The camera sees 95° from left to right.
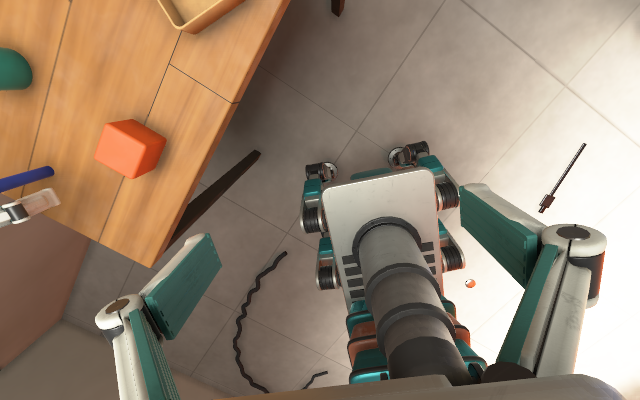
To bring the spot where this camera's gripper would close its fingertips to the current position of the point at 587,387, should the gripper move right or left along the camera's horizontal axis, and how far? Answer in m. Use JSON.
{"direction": "right", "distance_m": 0.031}

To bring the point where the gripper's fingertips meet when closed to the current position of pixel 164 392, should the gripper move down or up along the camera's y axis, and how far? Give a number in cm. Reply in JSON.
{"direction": "down", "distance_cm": 3.5}

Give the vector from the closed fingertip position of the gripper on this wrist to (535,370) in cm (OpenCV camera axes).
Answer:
(4.1, 2.2, -10.6)

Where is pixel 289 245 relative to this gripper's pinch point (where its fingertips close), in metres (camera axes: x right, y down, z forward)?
(-0.163, 0.216, 1.321)

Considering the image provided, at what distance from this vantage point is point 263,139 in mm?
1299

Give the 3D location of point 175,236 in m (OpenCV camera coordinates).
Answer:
(-0.298, 0.075, 0.601)

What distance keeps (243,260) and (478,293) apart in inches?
49.53

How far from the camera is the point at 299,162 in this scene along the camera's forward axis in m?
1.331

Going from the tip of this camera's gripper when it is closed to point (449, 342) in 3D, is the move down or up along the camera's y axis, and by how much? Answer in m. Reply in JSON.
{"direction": "down", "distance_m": 0.211}

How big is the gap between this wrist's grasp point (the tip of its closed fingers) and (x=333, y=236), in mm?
670

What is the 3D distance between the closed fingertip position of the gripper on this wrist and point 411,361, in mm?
371

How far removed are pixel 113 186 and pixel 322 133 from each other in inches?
35.78

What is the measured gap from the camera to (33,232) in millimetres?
1076

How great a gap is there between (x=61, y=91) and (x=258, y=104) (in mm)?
857

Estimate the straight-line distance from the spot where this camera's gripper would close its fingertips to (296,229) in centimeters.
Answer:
129.8

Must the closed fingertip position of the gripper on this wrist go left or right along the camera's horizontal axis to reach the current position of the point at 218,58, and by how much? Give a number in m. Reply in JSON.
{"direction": "left", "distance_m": 0.149}

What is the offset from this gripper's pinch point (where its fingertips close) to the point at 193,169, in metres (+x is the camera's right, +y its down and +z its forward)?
(-0.210, -0.066, 0.298)

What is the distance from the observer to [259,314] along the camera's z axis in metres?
1.667

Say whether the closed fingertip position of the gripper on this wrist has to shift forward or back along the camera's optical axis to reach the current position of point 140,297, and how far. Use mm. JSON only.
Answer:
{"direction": "back", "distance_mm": 48}

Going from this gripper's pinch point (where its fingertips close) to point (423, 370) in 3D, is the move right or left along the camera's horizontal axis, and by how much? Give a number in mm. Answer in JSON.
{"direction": "right", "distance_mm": 141}
